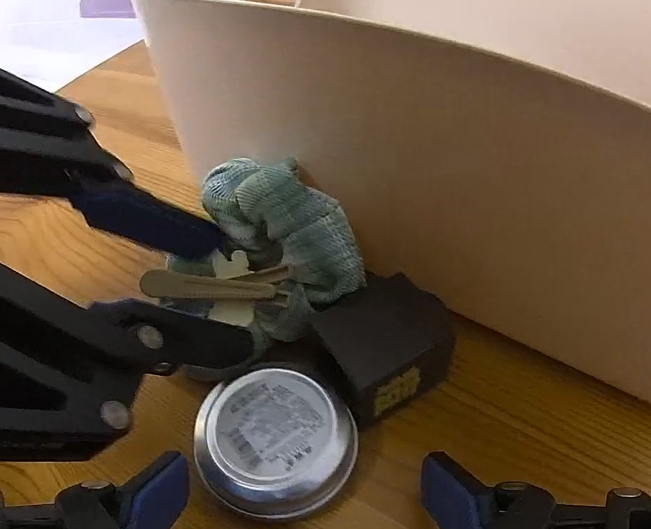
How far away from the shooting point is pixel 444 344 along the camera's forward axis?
16.6 cm

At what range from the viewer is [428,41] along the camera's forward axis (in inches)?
4.68

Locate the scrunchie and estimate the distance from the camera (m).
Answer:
[297, 222], 0.171 m

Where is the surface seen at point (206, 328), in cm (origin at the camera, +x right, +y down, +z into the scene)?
(-3.6, 1.9, 15.3)

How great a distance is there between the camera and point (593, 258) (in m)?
0.137

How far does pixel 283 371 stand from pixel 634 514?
12.0cm

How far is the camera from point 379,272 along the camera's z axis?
0.668ft

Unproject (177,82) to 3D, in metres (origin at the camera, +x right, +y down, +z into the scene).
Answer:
(-0.059, -0.076, 0.198)

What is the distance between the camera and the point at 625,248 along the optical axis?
12.7 centimetres

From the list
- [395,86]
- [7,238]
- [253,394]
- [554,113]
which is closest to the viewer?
[554,113]

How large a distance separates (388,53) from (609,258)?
83 millimetres

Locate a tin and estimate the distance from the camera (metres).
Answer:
(276, 442), 0.153 metres

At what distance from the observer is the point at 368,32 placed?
0.127 metres

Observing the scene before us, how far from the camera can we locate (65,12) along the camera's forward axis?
85.9 centimetres

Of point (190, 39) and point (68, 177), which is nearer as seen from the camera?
point (68, 177)

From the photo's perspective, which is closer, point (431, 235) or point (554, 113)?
point (554, 113)

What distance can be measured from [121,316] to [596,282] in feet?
0.447

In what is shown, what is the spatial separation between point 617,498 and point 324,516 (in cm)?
10.2

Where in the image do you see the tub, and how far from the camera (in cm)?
(526,186), 13.4 cm

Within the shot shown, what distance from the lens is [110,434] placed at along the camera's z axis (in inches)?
4.07
